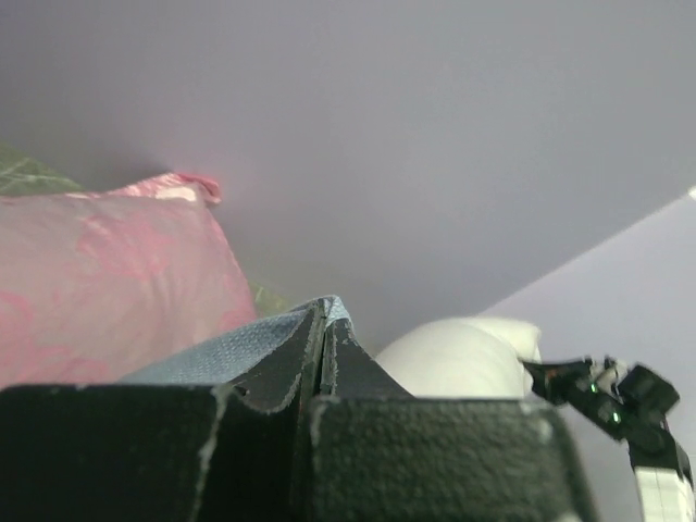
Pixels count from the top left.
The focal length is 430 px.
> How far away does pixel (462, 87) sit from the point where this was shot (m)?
The camera is 0.732 m from pixel (462, 87).
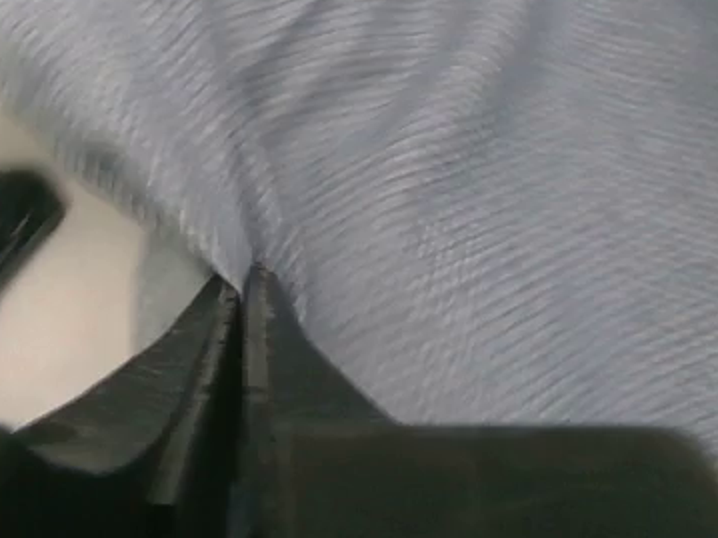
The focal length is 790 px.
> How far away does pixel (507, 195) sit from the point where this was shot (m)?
The camera is 0.163 m from pixel (507, 195).
